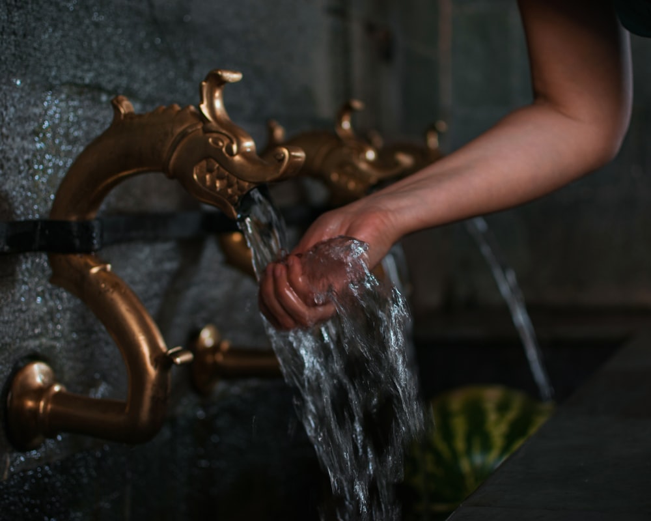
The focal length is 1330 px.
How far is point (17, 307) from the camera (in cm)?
124.9
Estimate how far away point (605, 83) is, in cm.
124.3
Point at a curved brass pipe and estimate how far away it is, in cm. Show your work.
Location: (103, 292)
Edges: (36, 445), (215, 70)
Span in pixels = √((215 − 36)² + (445 − 70)²) = 416 px
True span ≈ 37.0 cm
Distance = focal length × true span ÷ span in pixels = 1330 × 37.0 ÷ 416 = 118.3 cm
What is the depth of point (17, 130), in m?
1.240
